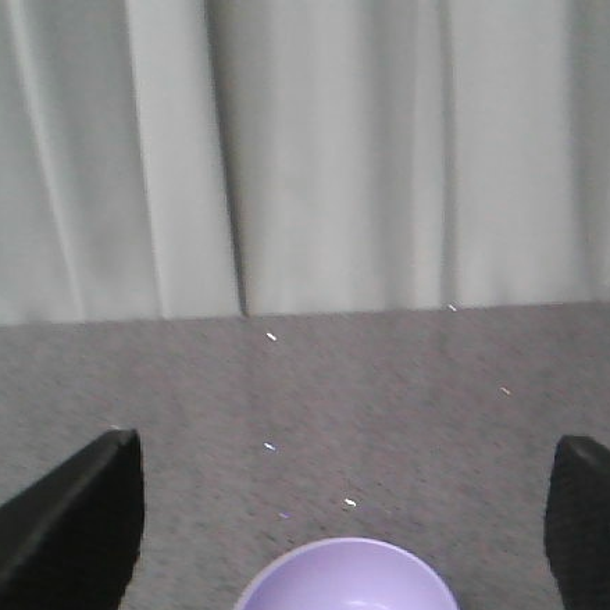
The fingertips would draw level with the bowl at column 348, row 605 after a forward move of 10 inches.
